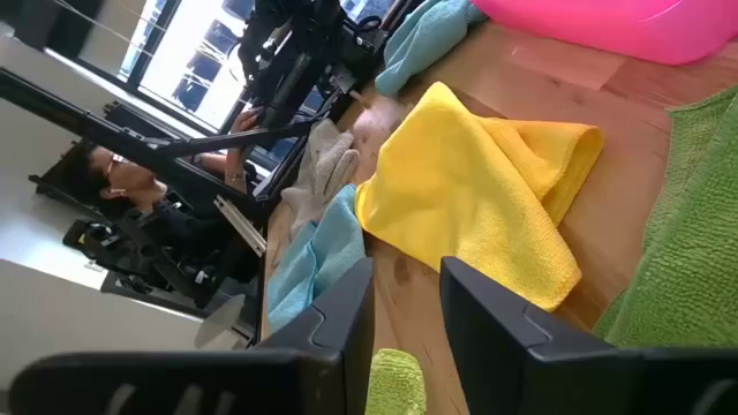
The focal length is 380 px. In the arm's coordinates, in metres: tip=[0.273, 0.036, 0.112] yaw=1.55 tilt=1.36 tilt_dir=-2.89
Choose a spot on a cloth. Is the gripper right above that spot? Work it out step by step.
Cloth: pixel (675, 309)
Going straight down, the gripper lands at: (621, 390)
Offset right in the image ≈ 0.037 m
Offset up in the image ≈ 0.014 m
Image right, in the arm's axes = (cos(yaw), sin(yaw)) = (cos(1.55), sin(1.55)) = (0.021, 1.000)
Image up, in the arm's axes = (-sin(yaw), cos(yaw)) = (-1.000, 0.021)
Move = offset right × image right + offset up × image up = 0.037 × (0.021, 1.000) + 0.014 × (-1.000, 0.021) = (-0.013, 0.037) m
Goal = tip + move = (0.273, 0.036) + (-0.013, 0.037) = (0.260, 0.073) m
Length of the move = √((-0.013)² + 0.037²) = 0.039 m
Lined up (within 0.02 m)? 0.039 ≥ 0.02, so no
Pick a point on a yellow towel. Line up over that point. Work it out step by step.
Yellow towel: pixel (469, 190)
Going straight down, the gripper lands at: (621, 390)
Offset right in the image ≈ -0.029 m
Offset up in the image ≈ 0.152 m
Image right, in the arm's axes = (cos(yaw), sin(yaw)) = (cos(1.55), sin(1.55)) = (0.021, 1.000)
Image up, in the arm's axes = (-sin(yaw), cos(yaw)) = (-1.000, 0.021)
Move = offset right × image right + offset up × image up = -0.029 × (0.021, 1.000) + 0.152 × (-1.000, 0.021) = (-0.153, -0.026) m
Goal = tip + move = (0.273, 0.036) + (-0.153, -0.026) = (0.120, 0.010) m
Length of the move = √((-0.153)² + (-0.026)²) = 0.155 m
Lined up already (within 0.02 m)? 0.155 ≥ 0.02, so no
